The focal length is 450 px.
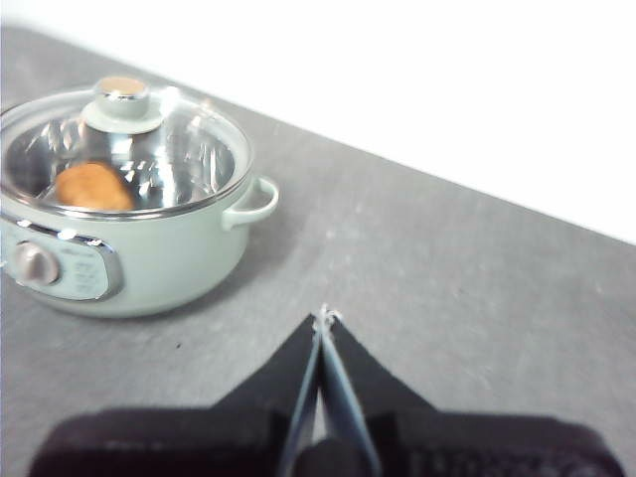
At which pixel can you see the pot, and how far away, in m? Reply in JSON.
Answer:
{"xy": [128, 247], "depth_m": 0.367}

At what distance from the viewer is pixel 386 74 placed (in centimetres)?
71.9

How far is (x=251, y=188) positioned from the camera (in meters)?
0.44

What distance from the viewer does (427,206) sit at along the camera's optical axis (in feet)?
2.30

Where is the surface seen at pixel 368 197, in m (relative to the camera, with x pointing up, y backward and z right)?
(0.061, -0.689, 0.065)

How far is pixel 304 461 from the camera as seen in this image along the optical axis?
3.44 inches

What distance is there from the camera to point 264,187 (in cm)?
44.8

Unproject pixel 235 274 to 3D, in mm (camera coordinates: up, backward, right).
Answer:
(-43, -510, -104)

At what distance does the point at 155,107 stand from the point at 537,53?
518mm

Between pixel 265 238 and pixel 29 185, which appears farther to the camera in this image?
pixel 265 238

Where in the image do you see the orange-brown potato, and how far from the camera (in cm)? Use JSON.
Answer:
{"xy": [92, 186], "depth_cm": 42.2}

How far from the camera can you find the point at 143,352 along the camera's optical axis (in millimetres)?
413

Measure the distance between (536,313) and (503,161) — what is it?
0.28 metres

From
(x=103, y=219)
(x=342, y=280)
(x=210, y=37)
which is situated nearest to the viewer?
(x=103, y=219)

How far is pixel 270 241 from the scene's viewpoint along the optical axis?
565 mm

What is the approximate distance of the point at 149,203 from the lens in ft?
1.63

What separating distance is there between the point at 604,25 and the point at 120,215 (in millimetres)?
629

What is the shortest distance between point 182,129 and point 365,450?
1.527ft

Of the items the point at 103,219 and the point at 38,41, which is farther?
the point at 38,41

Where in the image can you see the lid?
(149, 139)
